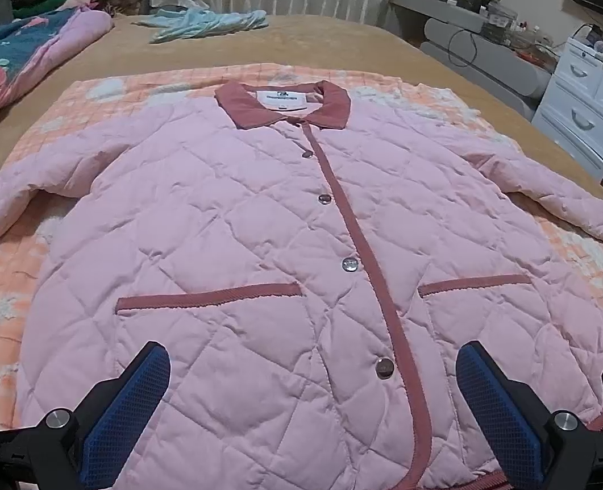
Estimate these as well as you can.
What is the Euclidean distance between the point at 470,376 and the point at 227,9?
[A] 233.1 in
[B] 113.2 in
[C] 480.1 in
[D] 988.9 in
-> B
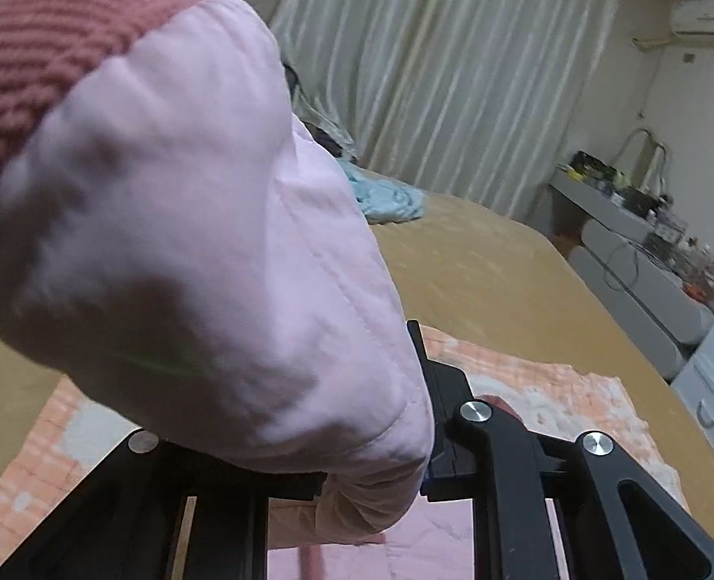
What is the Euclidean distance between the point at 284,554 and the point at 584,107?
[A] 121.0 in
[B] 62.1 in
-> A
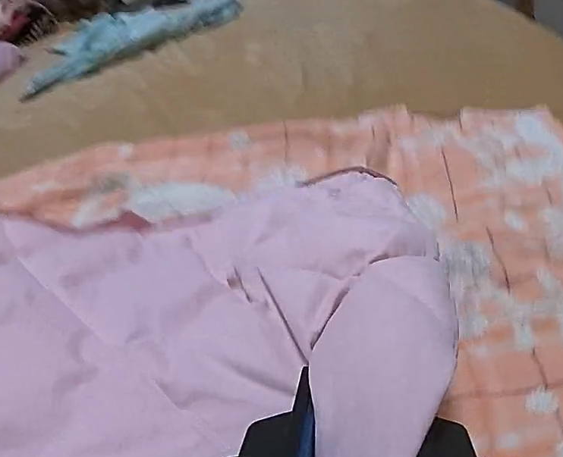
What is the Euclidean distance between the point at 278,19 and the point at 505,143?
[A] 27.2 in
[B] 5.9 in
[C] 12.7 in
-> A
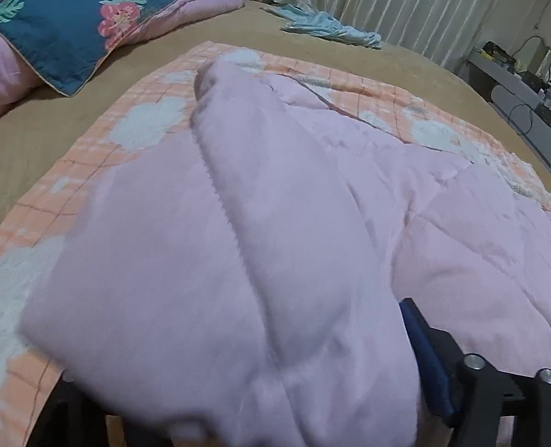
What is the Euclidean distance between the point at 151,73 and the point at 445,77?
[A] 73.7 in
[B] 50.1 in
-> B
